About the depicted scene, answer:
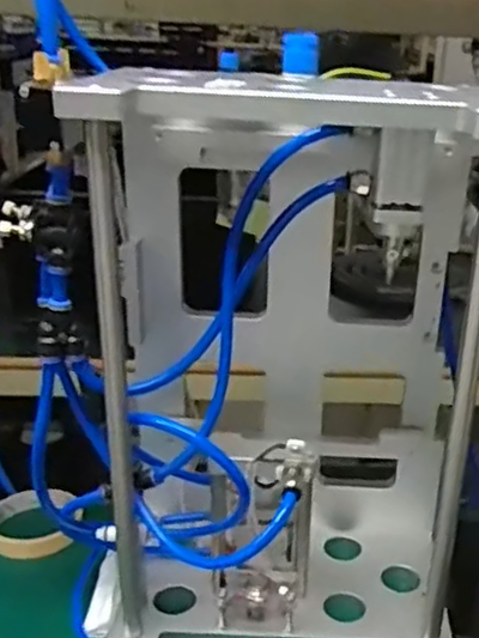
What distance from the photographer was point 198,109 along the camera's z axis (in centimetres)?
47.7

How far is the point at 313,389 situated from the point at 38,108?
31.2 cm

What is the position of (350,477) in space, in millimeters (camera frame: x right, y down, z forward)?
(99, 140, 662)

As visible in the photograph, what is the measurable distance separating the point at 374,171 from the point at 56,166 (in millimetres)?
196

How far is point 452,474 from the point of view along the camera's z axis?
20.07 inches

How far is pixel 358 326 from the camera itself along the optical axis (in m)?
0.623

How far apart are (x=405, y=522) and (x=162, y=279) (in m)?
0.318

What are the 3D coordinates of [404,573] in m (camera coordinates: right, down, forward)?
(0.144, 0.222, 0.642)

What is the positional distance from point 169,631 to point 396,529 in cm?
23.1

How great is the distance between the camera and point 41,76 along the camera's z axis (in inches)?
17.76

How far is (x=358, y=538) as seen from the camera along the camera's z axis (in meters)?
0.693

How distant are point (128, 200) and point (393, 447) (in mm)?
296

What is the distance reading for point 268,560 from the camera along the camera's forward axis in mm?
632

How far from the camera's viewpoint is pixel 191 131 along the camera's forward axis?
575 millimetres

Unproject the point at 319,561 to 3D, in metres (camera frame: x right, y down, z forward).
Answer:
(0.072, 0.216, 0.664)

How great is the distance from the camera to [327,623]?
59.6cm

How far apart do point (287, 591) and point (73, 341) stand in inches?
10.13

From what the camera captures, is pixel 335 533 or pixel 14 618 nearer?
pixel 14 618

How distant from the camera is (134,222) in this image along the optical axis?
0.609 meters
